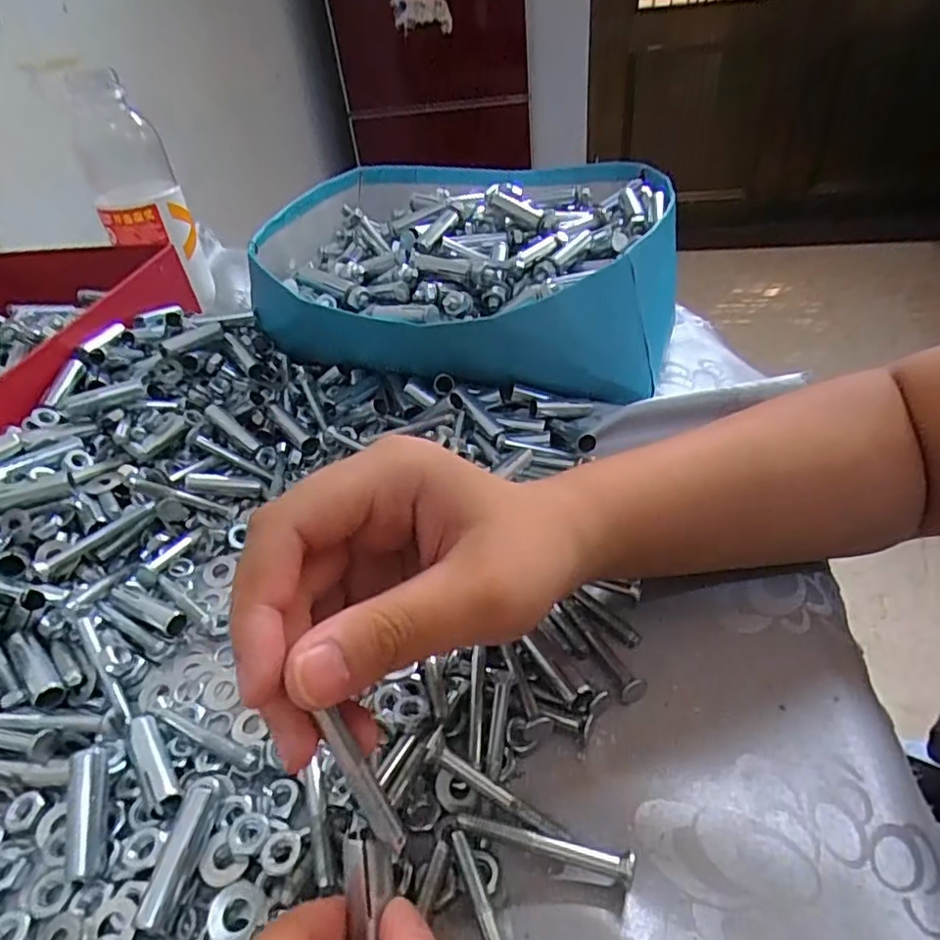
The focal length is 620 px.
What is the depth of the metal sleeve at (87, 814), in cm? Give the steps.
Endpoints: (88, 748), (84, 881)
Physical size ≈ 4.6 cm
Size in pixels = √((88 − 84)² + (881 − 748)²) = 133 px
Depth = focal length × physical size / size in pixels = 620 × 4.6 / 133 = 21.4 cm
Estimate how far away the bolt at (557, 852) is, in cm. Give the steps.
Endpoints: (459, 814), (633, 874)
Physical size ≈ 5.9 cm
Size in pixels = √((633 − 459)² + (874 − 814)²) = 184 px
Depth = focal length × physical size / size in pixels = 620 × 5.9 / 184 = 19.9 cm
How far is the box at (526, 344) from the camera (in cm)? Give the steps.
Endpoints: (249, 282), (677, 282)
Physical size ≈ 31.1 cm
Size in pixels = 677 − 249 = 428 px
Depth = focal length × physical size / size in pixels = 620 × 31.1 / 428 = 45.1 cm
